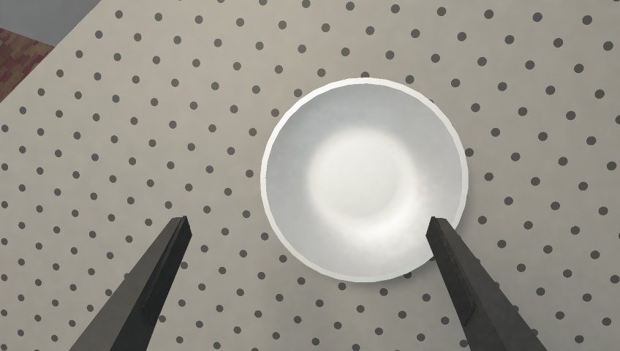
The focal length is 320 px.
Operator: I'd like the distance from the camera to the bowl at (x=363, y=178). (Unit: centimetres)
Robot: 19.0 cm.
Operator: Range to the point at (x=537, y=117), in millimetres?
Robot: 182 mm.
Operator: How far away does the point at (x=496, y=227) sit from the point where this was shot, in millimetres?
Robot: 189 mm.
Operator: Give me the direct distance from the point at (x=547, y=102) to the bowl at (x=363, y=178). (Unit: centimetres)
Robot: 11.2 cm.
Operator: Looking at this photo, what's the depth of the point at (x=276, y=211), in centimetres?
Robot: 17.9 cm.
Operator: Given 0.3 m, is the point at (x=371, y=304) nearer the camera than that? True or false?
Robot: True.
